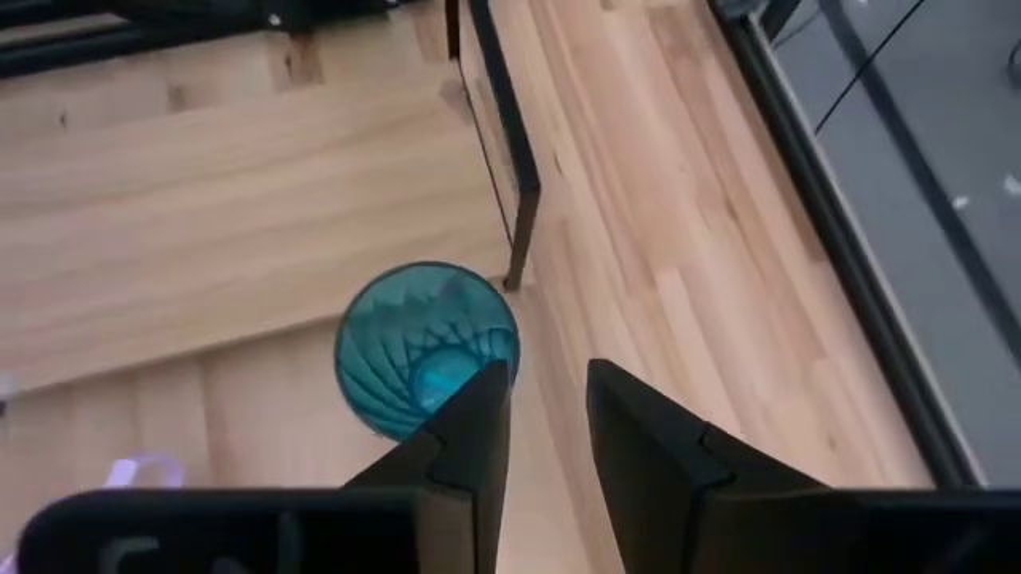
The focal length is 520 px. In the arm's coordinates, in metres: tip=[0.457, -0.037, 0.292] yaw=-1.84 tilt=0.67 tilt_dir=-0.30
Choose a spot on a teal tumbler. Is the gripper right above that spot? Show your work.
Teal tumbler: at (426, 324)
Going straight down, the gripper lands at: (511, 438)
Gap right in the image ≈ -0.048 m
Gap up in the image ≈ 0.051 m
Image right, in the arm's axes = (cos(yaw), sin(yaw)) = (cos(-1.84), sin(-1.84)) = (-0.266, -0.964)
Image up, in the arm's axes = (-sin(yaw), cos(yaw)) = (0.964, -0.266)
Move = gap right × image right + gap up × image up = -0.048 × (-0.266, -0.964) + 0.051 × (0.964, -0.266) = (0.062, 0.033) m
Target = tip + move = (0.457, -0.037) + (0.062, 0.033) = (0.519, -0.004) m
Distance to move = √(0.062² + 0.033²) = 0.070 m
Lined up (within 0.02 m)? 0.070 ≥ 0.02, so no
